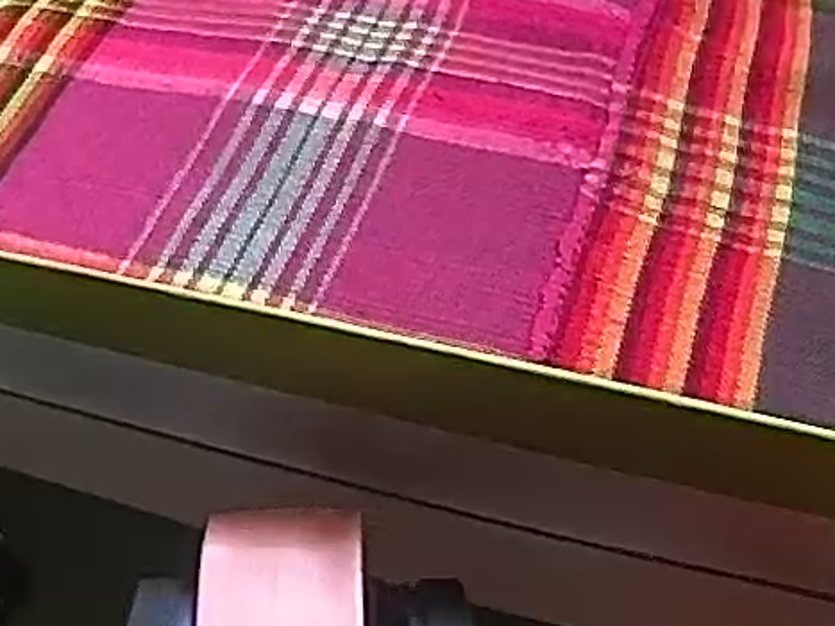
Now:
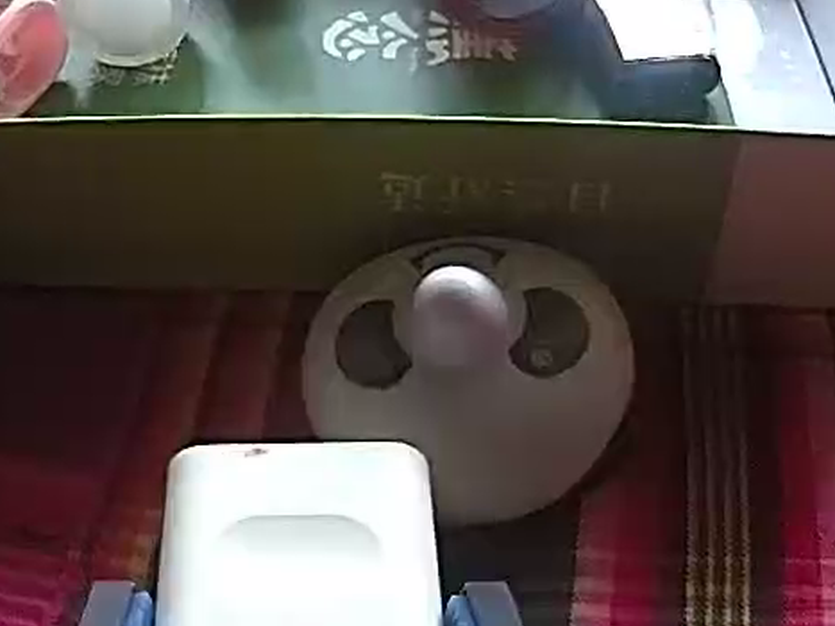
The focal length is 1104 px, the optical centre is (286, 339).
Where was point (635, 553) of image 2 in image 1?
out of view
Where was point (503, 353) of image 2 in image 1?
out of view
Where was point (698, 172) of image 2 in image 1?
out of view
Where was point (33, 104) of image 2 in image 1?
out of view
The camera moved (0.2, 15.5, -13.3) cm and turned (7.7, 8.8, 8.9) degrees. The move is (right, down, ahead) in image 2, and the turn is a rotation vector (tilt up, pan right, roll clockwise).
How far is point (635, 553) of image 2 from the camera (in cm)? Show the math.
In image 1: out of view, so can't triangulate
Estimated depth ≈ 14.1 cm
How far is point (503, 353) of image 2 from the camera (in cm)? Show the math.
In image 1: out of view, so can't triangulate
Estimated depth ≈ 14.1 cm
